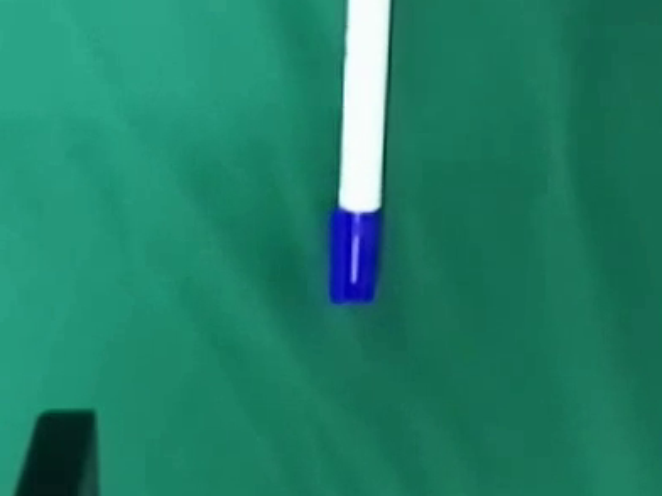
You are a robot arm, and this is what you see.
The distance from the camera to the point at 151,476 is 51 centimeters.
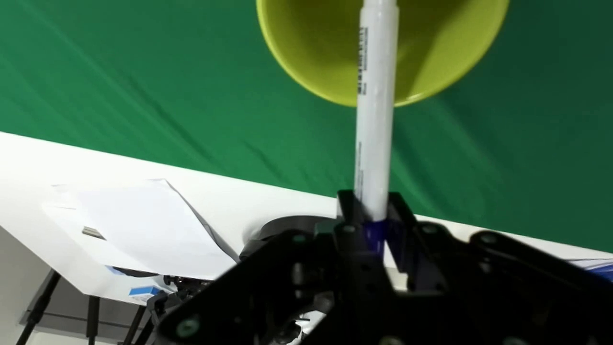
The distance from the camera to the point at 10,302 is 141 centimeters.
